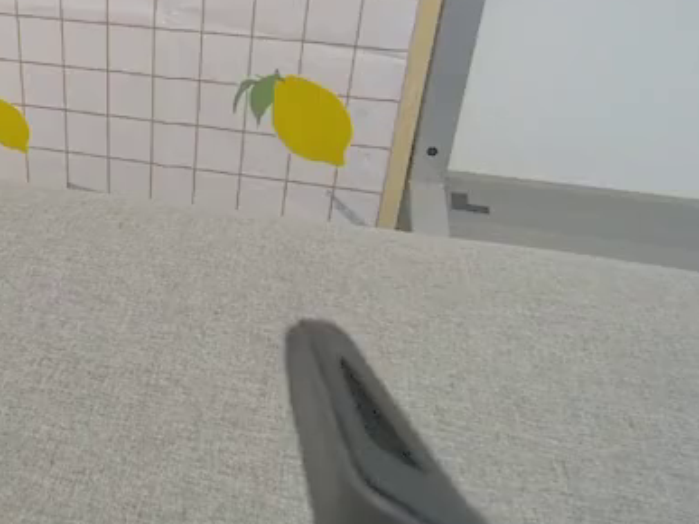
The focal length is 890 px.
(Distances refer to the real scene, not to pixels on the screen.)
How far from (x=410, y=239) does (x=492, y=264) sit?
0.035m

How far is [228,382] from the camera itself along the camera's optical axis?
0.309m

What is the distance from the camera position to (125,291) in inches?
13.42

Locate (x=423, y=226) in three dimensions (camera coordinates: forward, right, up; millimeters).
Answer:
(950, 68, 35)

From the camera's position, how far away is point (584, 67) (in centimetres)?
98.2

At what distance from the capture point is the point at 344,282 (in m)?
0.372

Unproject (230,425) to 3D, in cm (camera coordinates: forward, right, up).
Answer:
(29.2, -3.8, -5.3)

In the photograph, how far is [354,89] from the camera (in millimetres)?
825

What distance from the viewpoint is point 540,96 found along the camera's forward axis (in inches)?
39.30

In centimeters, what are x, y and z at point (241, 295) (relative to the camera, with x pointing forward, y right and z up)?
(35.2, -4.1, -1.3)

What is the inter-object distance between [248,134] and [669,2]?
0.408 m

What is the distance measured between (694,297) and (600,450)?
4.69 inches

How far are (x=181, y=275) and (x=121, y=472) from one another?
0.108m

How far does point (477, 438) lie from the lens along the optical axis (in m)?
0.313

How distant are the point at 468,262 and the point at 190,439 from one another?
16.5 centimetres

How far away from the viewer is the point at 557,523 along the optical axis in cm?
29.0

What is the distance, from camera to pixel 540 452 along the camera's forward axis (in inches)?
12.34
